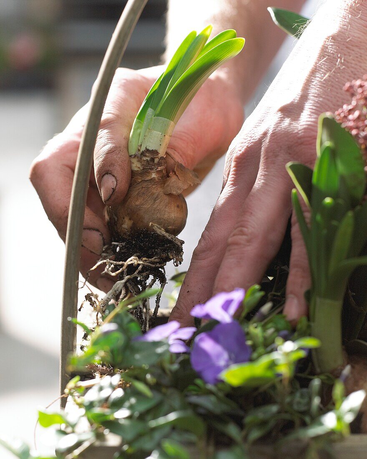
Between the spot at pixel (217, 79) and the spot at pixel (159, 172), which is further from where the shot was taken?
A: the spot at pixel (159, 172) B: the spot at pixel (217, 79)
B
Out of the green leaf blade at (197, 78) and the spot at pixel (233, 116), which one is the farther away?
A: the spot at pixel (233, 116) B: the green leaf blade at (197, 78)
A
Tell me the distance from the viewpoint to the spot at pixel (151, 111).
A: 7.8 inches B: 14.4 inches
B
How far would I have to move to get from the spot at pixel (217, 79) to the green leaf blade at (197, 78) in a straight line?
A: 4.1 inches B: 6.0 inches C: 12.7 inches D: 8.7 inches
B
